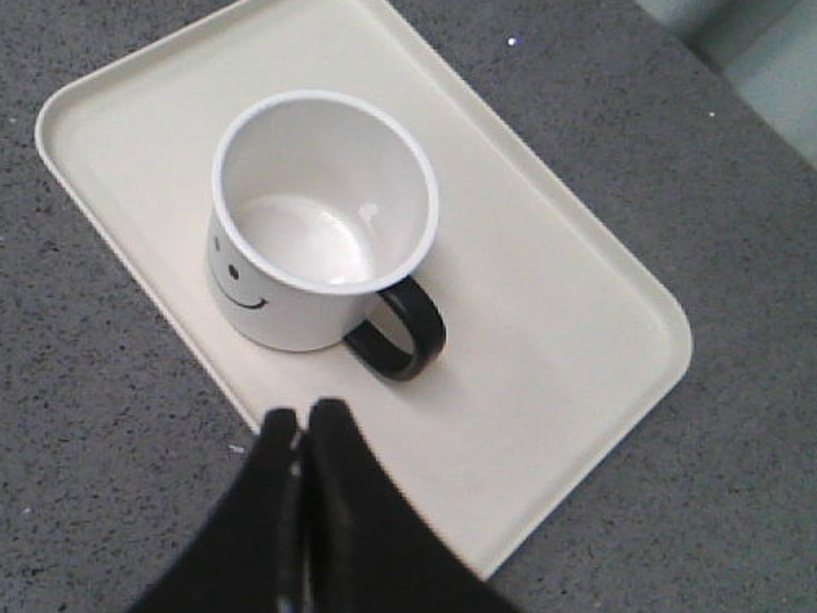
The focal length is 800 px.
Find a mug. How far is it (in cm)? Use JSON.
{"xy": [322, 231], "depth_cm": 40.3}
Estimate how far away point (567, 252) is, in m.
0.433
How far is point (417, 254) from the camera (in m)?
0.315
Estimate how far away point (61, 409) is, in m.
0.352
